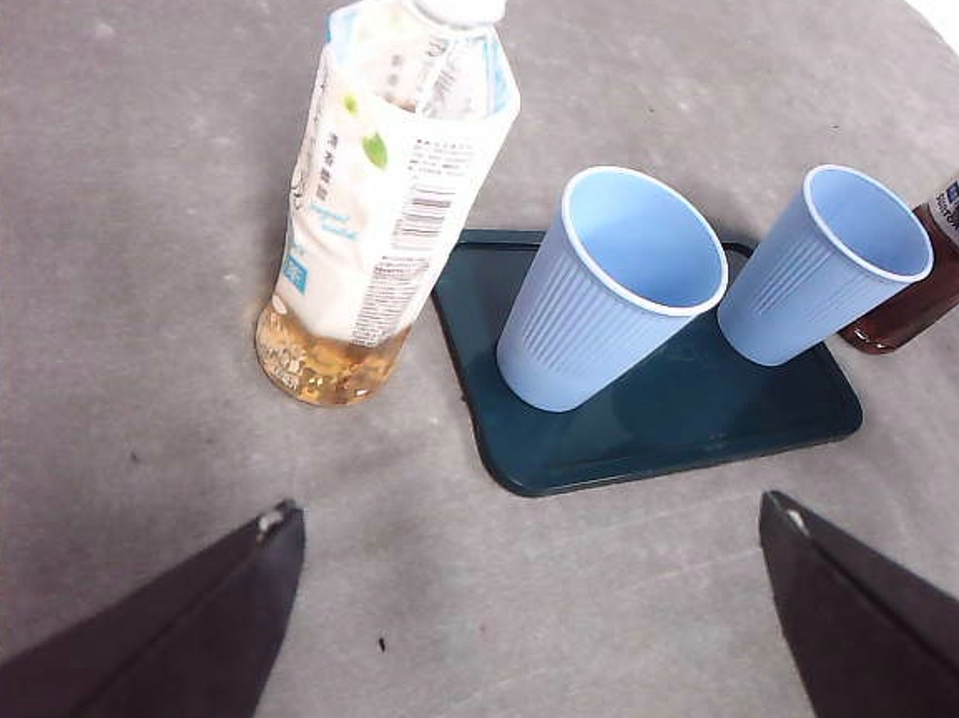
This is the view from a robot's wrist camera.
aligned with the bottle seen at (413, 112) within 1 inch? no
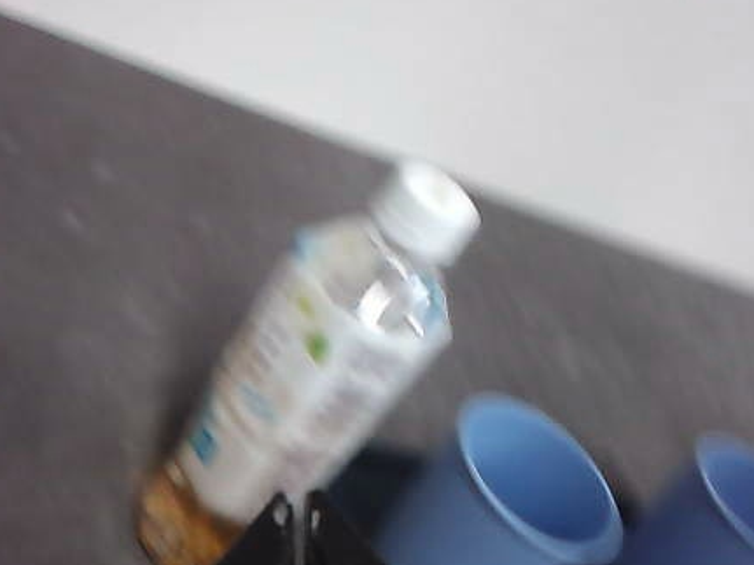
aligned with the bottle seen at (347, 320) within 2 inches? yes
